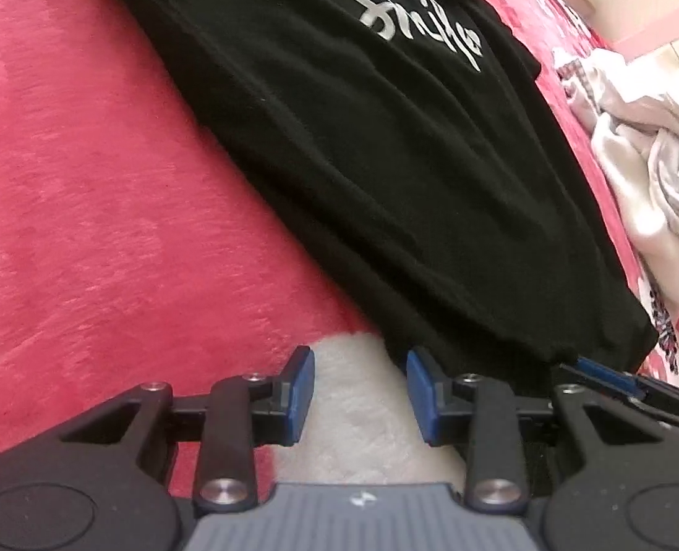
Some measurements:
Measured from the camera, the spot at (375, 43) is 10 inches away.
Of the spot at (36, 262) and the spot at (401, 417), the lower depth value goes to the spot at (36, 262).
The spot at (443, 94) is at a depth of 11 inches.
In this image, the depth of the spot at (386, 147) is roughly 9 inches.
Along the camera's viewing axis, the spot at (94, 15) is 6 inches out.
